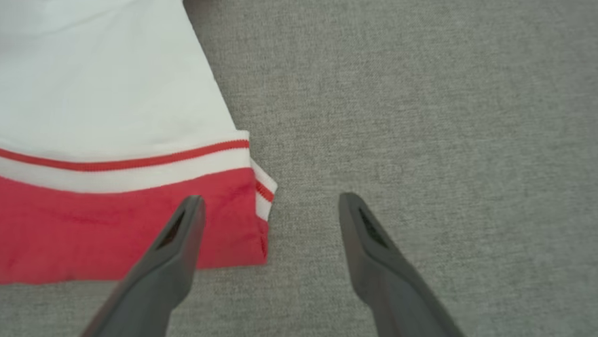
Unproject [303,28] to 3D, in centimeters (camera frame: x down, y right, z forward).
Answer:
(-7.0, 0.2, 17.1)

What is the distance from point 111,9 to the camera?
15.9cm

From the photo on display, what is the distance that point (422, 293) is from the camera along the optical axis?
0.07m

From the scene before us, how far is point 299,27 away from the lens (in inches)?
6.75

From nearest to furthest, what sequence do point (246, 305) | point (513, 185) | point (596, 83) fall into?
point (246, 305), point (513, 185), point (596, 83)

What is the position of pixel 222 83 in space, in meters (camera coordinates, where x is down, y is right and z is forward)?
(-0.040, -0.036, 0.157)

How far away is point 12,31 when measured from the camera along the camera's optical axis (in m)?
0.15

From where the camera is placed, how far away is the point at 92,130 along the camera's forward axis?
0.14 metres

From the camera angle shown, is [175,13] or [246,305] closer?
[246,305]

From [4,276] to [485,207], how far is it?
0.20 meters

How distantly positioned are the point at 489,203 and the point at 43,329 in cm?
18.6

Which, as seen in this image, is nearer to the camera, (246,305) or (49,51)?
(246,305)

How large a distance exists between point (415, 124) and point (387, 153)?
0.02 meters

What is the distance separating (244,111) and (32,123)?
95 mm

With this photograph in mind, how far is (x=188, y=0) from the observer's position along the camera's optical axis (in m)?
0.18

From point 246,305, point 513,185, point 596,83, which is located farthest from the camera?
point 596,83

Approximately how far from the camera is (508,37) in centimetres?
17.4

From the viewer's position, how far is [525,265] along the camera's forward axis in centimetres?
13.6

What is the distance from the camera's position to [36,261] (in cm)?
12.2

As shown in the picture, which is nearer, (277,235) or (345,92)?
(277,235)

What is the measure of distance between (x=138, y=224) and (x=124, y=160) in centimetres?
2.8

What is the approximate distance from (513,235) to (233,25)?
15.7cm

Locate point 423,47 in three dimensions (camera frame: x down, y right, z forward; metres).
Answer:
(-0.058, 0.059, 0.169)
